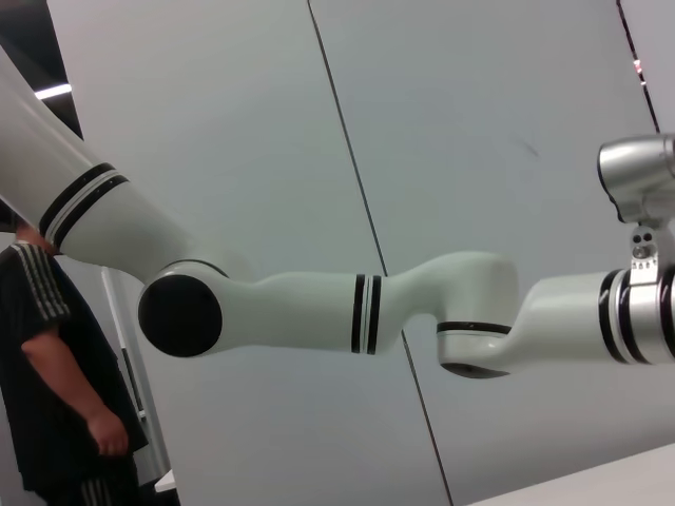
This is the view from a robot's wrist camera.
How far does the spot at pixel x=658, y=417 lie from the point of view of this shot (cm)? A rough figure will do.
83 cm.

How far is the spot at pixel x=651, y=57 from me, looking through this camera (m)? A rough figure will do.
0.84 m.

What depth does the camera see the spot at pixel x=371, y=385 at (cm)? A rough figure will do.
88 cm.

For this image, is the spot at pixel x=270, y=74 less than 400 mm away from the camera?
No.

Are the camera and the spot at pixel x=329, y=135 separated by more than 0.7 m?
Yes.

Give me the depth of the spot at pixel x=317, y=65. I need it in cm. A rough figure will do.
91 cm.

